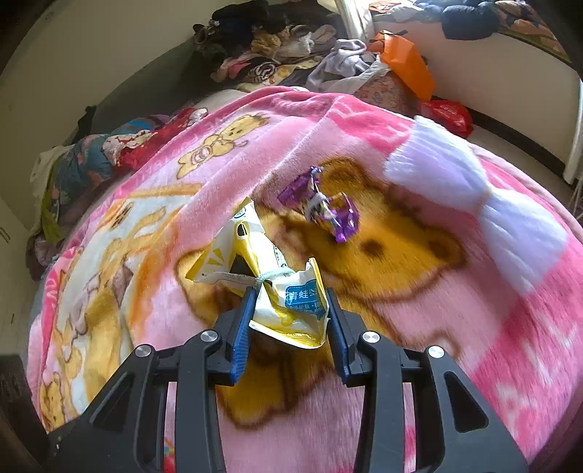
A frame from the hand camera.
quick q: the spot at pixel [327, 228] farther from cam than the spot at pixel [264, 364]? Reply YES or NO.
YES

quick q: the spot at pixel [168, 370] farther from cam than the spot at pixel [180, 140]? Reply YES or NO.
NO

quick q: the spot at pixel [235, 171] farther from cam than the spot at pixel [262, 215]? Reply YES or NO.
YES

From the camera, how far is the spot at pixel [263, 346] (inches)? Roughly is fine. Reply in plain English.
It's 5 inches away.

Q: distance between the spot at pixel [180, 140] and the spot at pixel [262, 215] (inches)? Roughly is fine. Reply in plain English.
Best guess: 20 inches.

